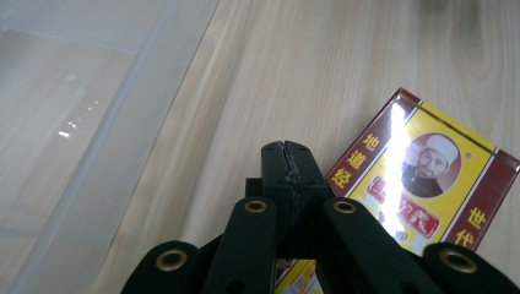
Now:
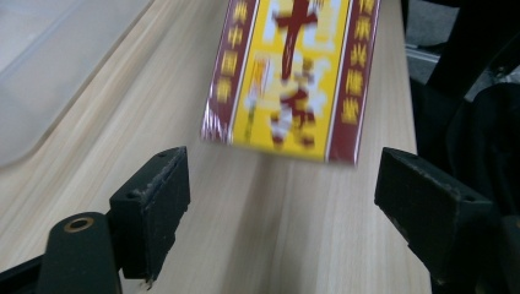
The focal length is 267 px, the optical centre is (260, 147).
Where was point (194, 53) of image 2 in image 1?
[284, 89]
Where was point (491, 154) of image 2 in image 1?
out of view
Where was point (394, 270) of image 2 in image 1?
out of view
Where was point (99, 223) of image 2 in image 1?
on the gripper
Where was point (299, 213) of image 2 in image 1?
out of view
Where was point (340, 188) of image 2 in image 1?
out of view
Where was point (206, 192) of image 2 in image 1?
out of view
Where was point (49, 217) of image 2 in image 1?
out of view
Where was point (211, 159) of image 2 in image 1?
hidden
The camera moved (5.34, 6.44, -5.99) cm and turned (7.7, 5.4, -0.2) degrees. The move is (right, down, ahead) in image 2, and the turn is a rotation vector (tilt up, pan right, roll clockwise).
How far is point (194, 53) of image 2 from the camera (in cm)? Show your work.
Same point in image 1: (284, 89)
Lens distortion: small
Corrected for the turn = (284, 89) rotated by (-7.7, -5.4, 0.2) degrees = (259, 126)
Shift in y = 126 - 53 = 73 px
Pixels from centre = 126 - 147 = -21 px
Depth = (focal length * move down - pixels from centre * move ahead) / shift = (267 * 6.44 - (-21) * (-5.99)) / 73 = (1719.48 - 125.79) / 73 = 1593.69 / 73 = 21.8 cm
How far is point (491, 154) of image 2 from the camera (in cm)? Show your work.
Same point in image 1: out of view, so can't triangulate
Depth ~ 24.4 cm
